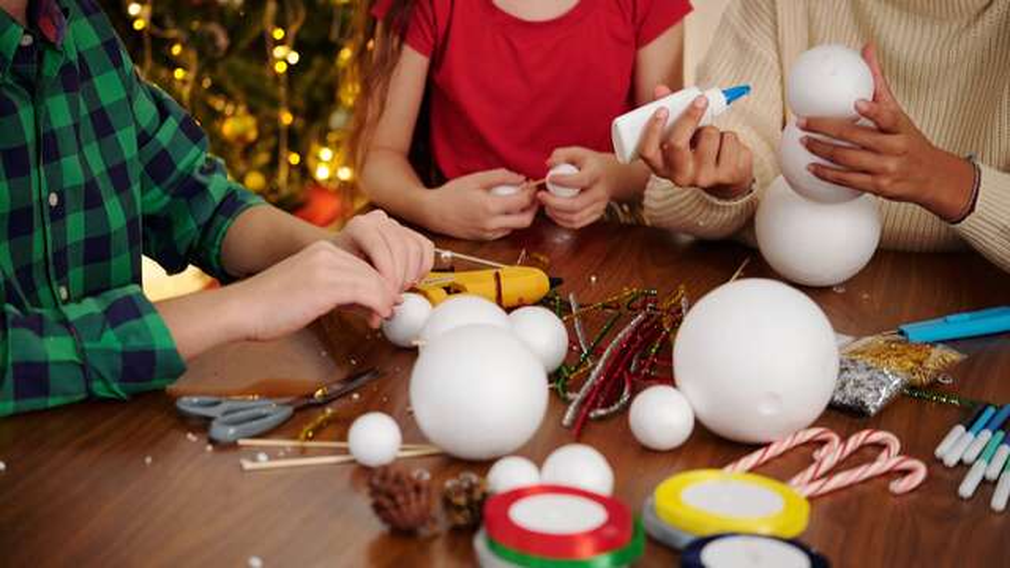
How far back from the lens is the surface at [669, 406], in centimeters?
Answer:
Around 129 cm.
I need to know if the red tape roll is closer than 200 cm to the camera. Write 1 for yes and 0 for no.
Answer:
1
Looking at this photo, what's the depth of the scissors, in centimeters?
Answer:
Around 134 cm.
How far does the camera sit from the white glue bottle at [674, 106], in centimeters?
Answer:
Around 163 cm.
